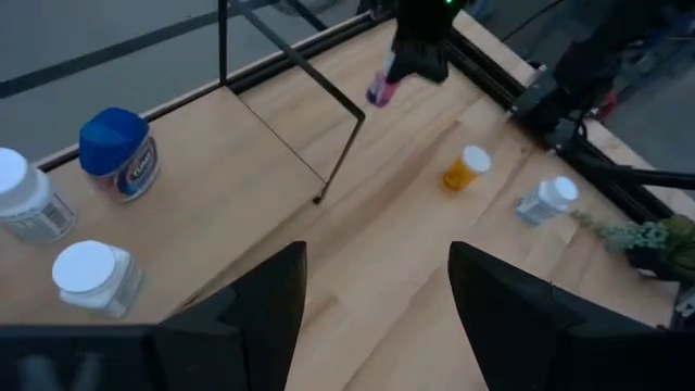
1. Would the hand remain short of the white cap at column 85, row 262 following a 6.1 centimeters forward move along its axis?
yep
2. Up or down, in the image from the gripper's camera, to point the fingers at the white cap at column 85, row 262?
down
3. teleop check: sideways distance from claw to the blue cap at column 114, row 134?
left 21.6 centimeters
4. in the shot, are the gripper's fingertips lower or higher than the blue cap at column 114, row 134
lower
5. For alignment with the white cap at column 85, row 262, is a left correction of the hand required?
yep
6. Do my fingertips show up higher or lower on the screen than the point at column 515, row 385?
higher
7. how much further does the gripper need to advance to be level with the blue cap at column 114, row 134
20.7 centimeters
